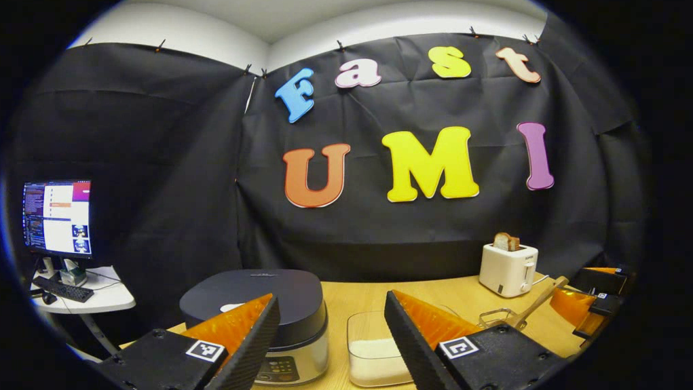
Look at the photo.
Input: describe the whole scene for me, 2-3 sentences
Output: A wooden worktop holds a dark-lidded cooker, a clear container and a white toaster with bread in it. Black fabric hangs behind, with large colourful letters spelling "Fast UMI". On the left, a lit monitor and a keyboard sit on a small white desk, and gripper fingers with orange parts and square markers poke in from below.
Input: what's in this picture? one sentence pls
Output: A fisheye view of a wooden worktop with kitchen items on it, in front of a black backdrop with colourful letters, with gripper fingers at the bottom edge.
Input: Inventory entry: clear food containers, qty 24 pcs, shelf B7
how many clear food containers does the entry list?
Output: It lists 24 pcs.
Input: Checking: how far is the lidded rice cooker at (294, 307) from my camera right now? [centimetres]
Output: ~21.5 cm.
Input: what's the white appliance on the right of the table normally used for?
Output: It's used for toasting slices of bread.
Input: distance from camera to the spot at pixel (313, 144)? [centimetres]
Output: ~91.7 cm.
